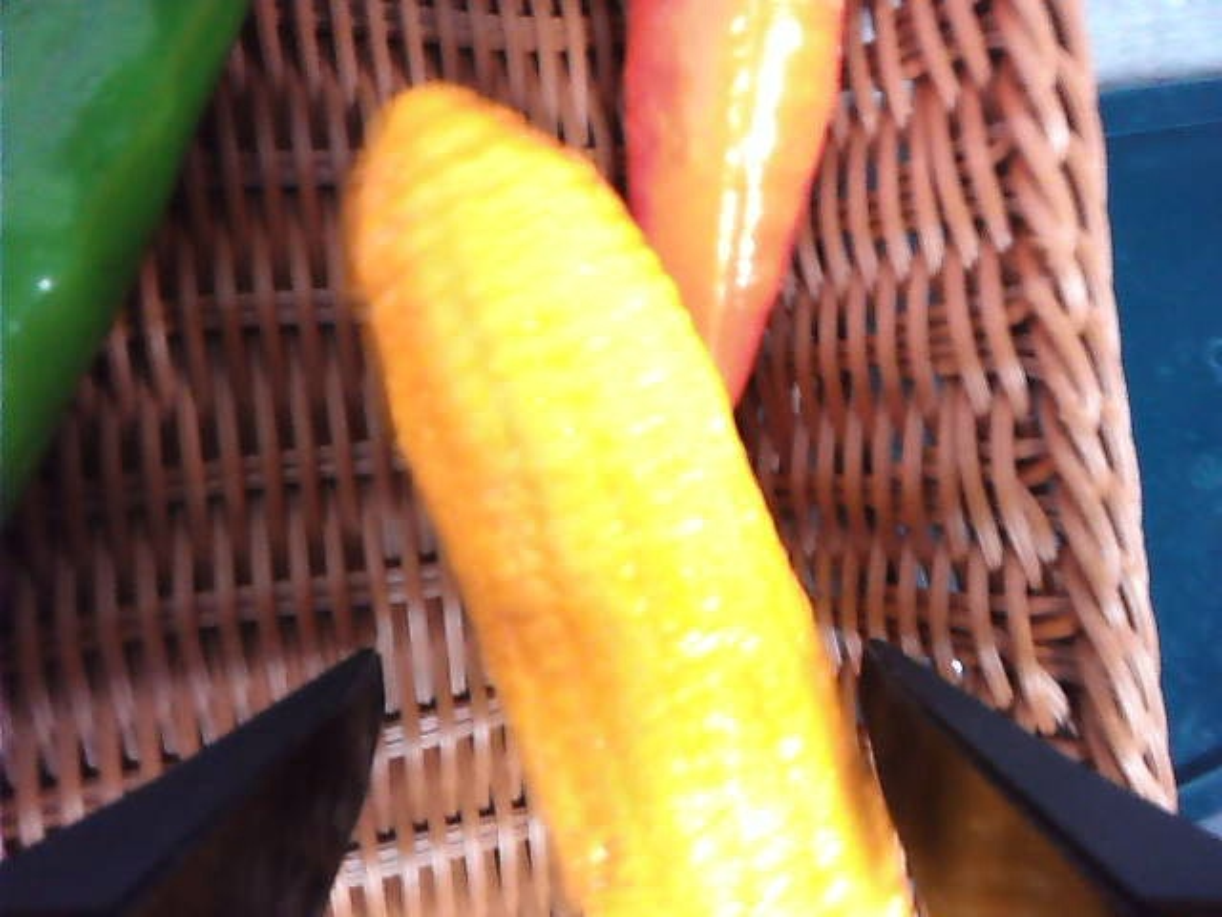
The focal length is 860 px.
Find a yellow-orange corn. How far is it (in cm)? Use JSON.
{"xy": [594, 575], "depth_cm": 11.2}
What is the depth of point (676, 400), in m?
0.114
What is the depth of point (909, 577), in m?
0.139
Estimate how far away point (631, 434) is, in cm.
11.1
